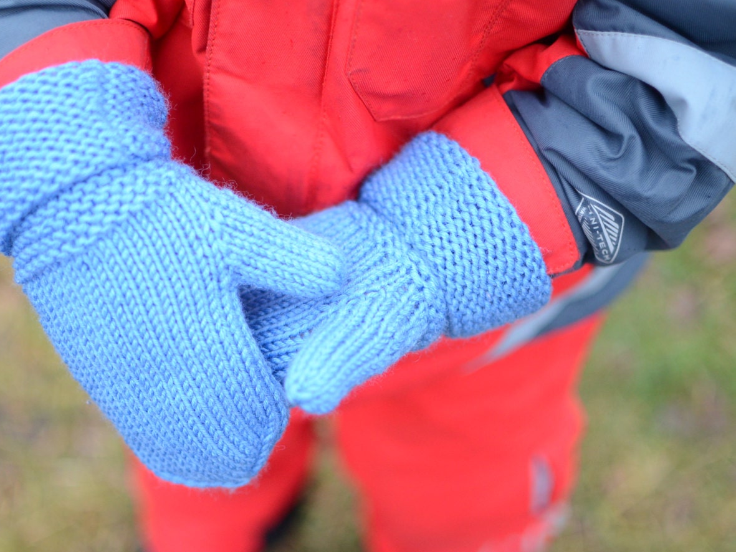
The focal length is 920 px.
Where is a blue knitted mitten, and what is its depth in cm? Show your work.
Pixel: (138, 263)
Endpoints: (18, 80), (265, 458)
Size in the image = sqrt((265 - 18)^2 + (458 - 80)^2) = 452 px
Real size ≈ 16.9 cm
Distance from the camera = focal length * real size / size in the image = 920 * 16.9 / 452 = 34.4 cm
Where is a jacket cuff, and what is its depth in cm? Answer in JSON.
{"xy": [66, 50], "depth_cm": 35.4}
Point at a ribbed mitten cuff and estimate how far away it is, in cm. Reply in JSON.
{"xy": [59, 152], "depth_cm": 33.7}
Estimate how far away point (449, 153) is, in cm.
37.4
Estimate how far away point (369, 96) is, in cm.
36.1
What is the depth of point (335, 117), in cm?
37.3
